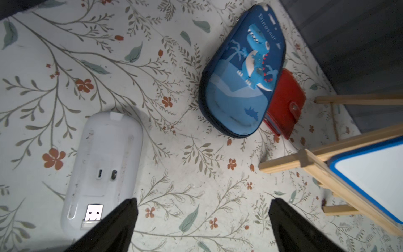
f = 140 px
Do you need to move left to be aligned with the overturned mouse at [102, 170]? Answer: yep
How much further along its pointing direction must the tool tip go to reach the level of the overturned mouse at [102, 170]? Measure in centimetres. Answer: 3.8
